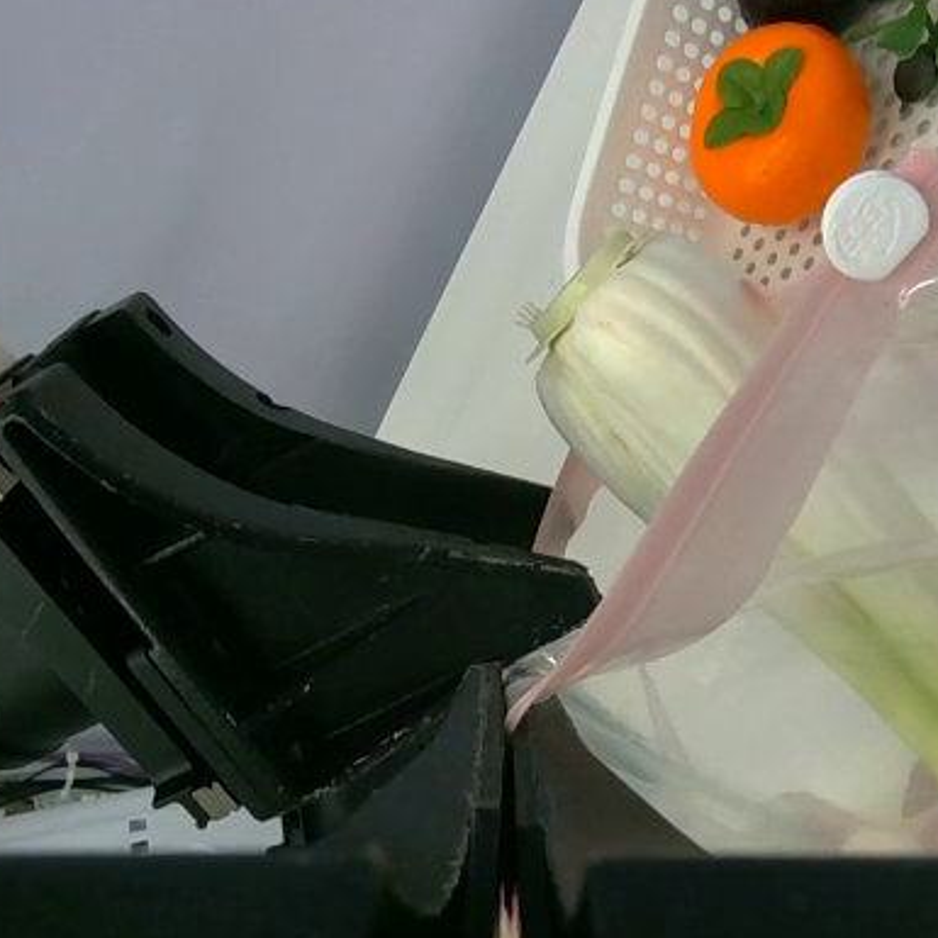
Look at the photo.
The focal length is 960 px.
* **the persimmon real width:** 79 millimeters.
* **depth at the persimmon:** 403 millimeters.
